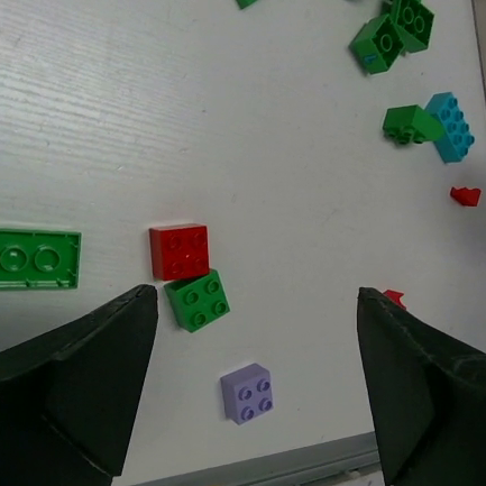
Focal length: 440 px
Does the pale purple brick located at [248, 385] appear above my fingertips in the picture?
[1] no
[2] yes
[1] no
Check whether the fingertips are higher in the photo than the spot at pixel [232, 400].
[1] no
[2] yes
[2] yes
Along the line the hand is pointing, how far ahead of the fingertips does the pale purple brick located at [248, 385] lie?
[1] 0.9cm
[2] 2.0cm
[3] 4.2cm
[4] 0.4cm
[3] 4.2cm
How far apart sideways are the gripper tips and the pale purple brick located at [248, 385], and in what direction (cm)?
1.1cm to the left
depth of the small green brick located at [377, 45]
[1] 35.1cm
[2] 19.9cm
[1] 35.1cm
